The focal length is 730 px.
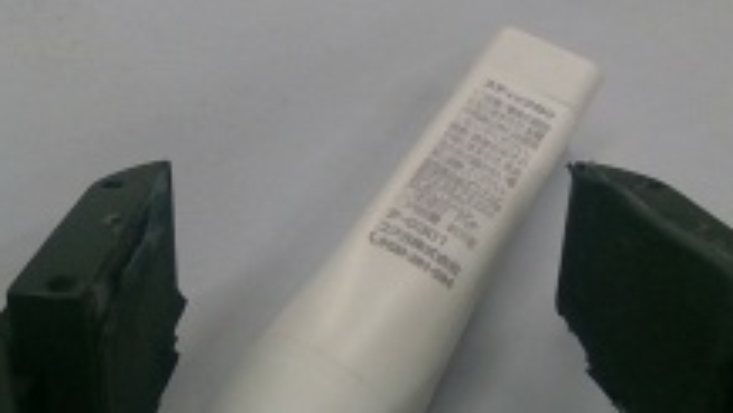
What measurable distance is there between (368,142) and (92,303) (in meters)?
0.081

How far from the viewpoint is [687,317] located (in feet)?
0.248

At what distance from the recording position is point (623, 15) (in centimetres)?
16.1

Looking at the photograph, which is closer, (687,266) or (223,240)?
(687,266)

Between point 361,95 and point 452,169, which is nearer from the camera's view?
point 452,169

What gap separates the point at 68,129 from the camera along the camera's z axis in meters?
0.134

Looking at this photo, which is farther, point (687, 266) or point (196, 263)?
point (196, 263)

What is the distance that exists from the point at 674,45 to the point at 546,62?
0.159 ft

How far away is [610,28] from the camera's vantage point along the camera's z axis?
6.26 inches

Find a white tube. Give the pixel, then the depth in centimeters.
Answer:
(408,280), 9.8 centimeters

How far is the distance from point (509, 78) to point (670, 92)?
47mm

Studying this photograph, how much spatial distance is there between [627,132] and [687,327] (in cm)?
7.5

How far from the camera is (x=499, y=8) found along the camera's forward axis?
160 mm

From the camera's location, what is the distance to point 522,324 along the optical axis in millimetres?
120

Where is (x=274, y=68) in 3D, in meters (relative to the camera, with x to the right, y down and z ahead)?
(-0.019, -0.028, 0.146)

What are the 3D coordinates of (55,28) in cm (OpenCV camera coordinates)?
(-6.6, -3.8, 14.8)

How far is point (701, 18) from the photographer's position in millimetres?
162

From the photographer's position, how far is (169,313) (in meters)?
0.088
